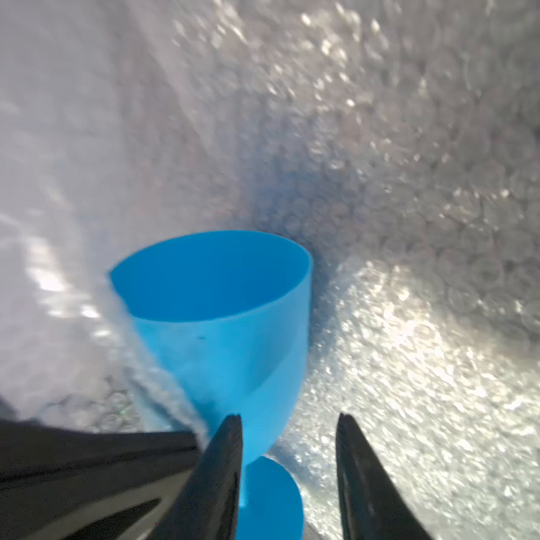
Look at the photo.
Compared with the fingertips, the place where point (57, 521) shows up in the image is lower.
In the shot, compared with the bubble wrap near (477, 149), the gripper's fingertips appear lower.
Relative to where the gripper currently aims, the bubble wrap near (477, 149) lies 6.0 centimetres right and 7.5 centimetres up.
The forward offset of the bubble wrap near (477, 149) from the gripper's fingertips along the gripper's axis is 3.8 centimetres.
